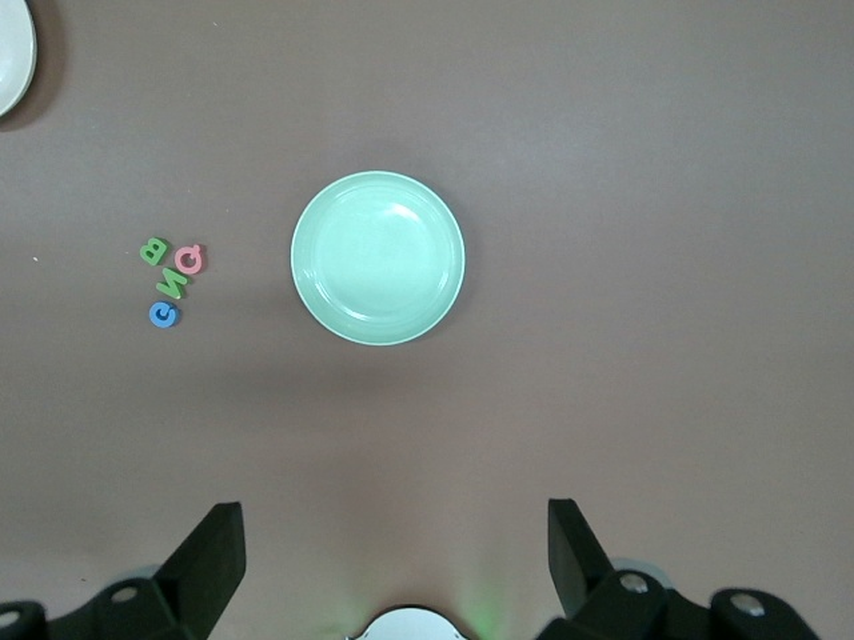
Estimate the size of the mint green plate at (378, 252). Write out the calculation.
Real size ≈ 19.9 cm
Edge pixels: (377, 171), (377, 344)
Size in pixels = 344 - 171 = 173 px
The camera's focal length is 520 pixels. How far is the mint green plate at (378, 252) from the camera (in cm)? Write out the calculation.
Distance from the camera = focal length · real size / size in pixels = 520 · 19.9 / 173 = 59.8 cm
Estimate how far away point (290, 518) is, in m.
0.69
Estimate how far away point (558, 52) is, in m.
0.56
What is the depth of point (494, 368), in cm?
63.9
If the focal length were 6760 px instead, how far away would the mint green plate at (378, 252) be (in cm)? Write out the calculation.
Distance from the camera = focal length · real size / size in pixels = 6760 · 19.9 / 173 = 777.6 cm
